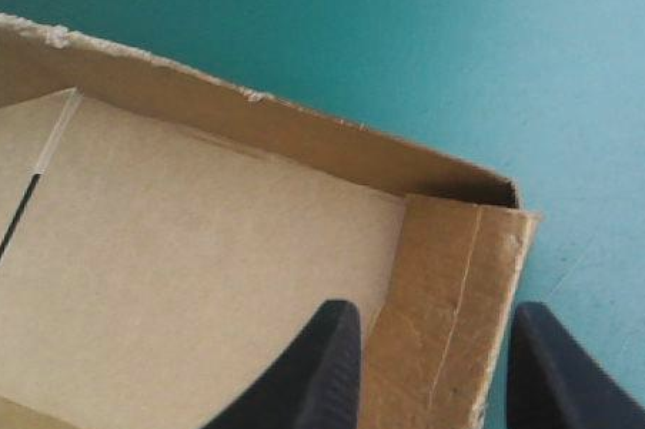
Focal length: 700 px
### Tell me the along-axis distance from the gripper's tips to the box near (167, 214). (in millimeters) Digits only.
224

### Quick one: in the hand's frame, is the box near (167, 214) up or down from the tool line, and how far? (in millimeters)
down 77

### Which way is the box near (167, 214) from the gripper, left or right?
left

